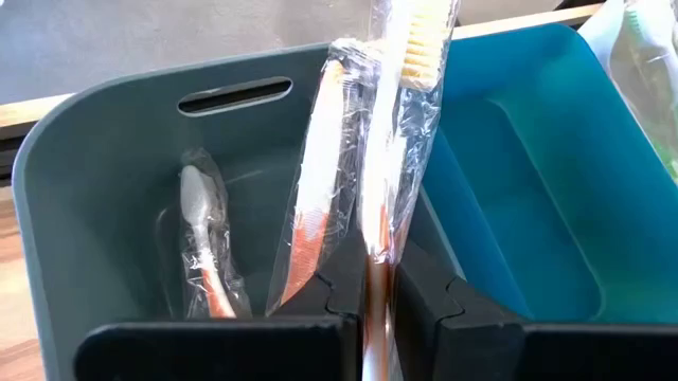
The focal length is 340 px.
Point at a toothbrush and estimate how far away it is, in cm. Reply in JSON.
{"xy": [316, 192], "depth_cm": 11.6}
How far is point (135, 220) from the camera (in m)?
0.15
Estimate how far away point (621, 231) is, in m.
0.21
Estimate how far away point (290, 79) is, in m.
0.14
